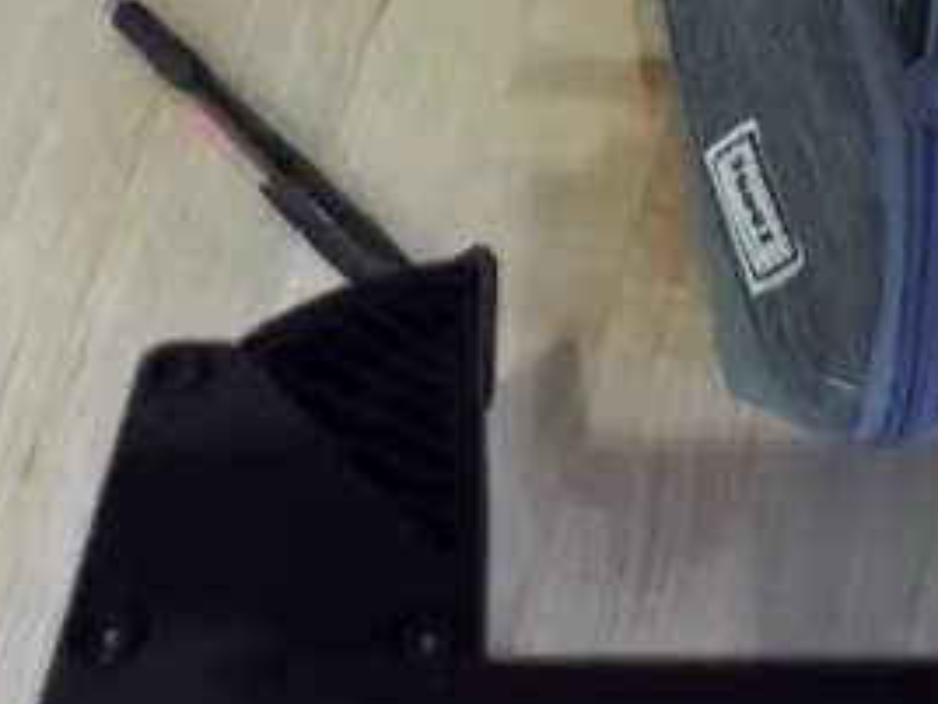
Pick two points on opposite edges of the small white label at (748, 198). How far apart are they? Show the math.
Real size: about 3.7 cm
Endpoints: (726, 135), (779, 284)
Size in the image = sqrt((779 - 726)^2 + (284 - 135)^2) = 158 px
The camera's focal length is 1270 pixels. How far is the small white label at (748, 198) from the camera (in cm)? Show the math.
Depth = focal length * real size / size in the image = 1270 * 3.7 / 158 = 29.7 cm
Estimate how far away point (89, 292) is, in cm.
36.9
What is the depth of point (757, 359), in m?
0.306
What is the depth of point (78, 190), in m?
0.379
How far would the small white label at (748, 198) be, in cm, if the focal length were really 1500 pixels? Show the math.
Depth = focal length * real size / size in the image = 1500 * 3.7 / 158 = 35.1 cm
